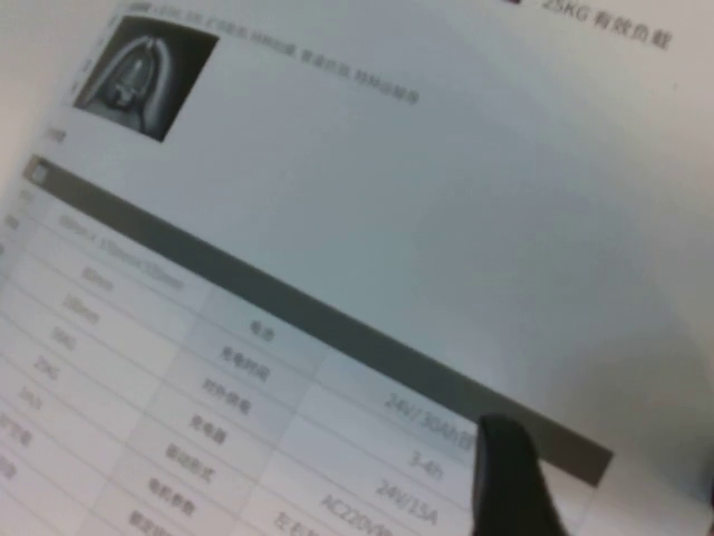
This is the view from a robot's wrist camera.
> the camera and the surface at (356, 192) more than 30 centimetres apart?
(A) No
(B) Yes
(A) No
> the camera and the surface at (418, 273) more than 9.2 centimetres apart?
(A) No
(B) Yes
(B) Yes
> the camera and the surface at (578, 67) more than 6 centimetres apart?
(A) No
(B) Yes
(B) Yes
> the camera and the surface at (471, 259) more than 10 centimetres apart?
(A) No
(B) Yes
(B) Yes
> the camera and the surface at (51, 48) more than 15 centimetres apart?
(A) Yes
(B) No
(A) Yes
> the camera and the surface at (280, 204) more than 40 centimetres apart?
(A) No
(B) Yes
(A) No
